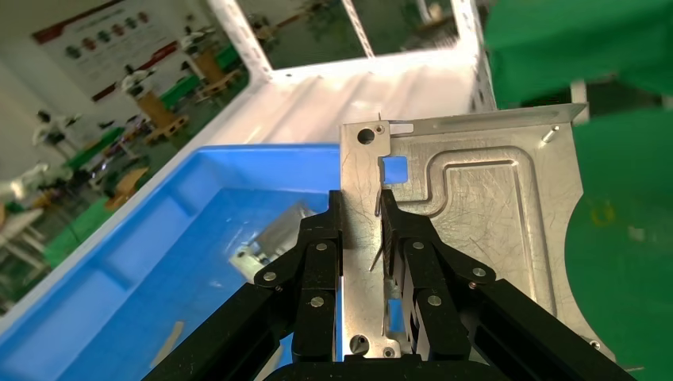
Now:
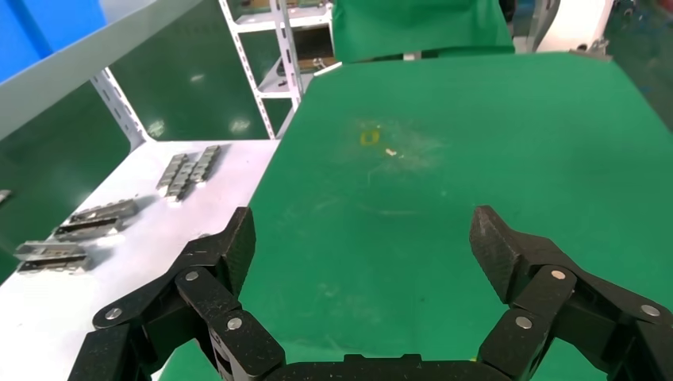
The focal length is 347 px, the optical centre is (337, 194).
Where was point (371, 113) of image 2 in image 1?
[593, 186]
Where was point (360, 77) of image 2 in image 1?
hidden
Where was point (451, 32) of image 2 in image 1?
[639, 51]
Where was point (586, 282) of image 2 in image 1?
on the gripper
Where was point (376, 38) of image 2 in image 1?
[539, 75]
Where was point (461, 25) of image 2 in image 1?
[653, 41]
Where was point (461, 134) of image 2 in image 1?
out of view
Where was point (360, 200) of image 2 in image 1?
[619, 292]
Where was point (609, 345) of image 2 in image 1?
on the gripper
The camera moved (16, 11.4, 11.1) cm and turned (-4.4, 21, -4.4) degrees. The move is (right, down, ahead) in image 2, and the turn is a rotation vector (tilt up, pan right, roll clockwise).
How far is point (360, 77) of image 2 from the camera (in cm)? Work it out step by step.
In image 1: hidden, so can't triangulate
Depth ≈ 79.5 cm
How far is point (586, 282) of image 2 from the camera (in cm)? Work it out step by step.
In image 1: it moves with the camera, so can't triangulate
Depth ≈ 10.3 cm
